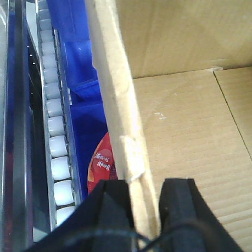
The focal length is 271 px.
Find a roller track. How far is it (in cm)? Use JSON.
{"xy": [57, 143], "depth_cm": 43.1}
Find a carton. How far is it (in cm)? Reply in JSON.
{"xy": [202, 165], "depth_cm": 31.2}
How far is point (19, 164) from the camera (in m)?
0.41
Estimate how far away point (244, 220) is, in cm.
29.7
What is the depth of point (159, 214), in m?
0.10
